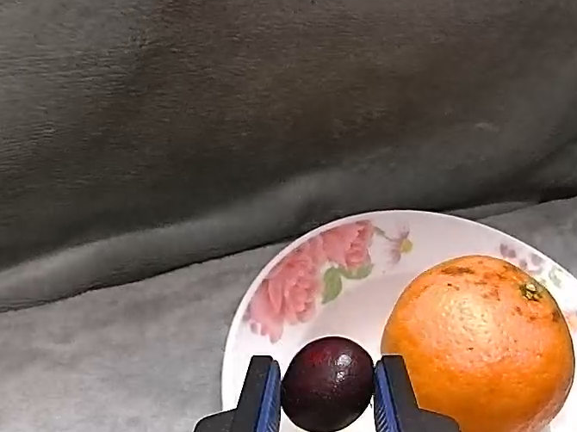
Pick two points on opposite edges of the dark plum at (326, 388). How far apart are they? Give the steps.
Physical span ≈ 2.3 cm
Edge pixels: (306, 430), (351, 341)
Apparent span = √((351 − 306)² + (430 − 341)²) = 100 px
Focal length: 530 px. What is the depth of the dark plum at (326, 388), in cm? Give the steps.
Distance from the camera = focal length × physical span ÷ apparent span = 530 × 2.3 ÷ 100 = 12.2 cm
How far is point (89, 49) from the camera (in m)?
0.136
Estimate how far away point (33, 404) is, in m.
0.159
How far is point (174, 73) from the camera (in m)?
0.157
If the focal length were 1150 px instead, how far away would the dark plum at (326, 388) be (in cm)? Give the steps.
Distance from the camera = focal length × physical span ÷ apparent span = 1150 × 2.3 ÷ 100 = 26.4 cm
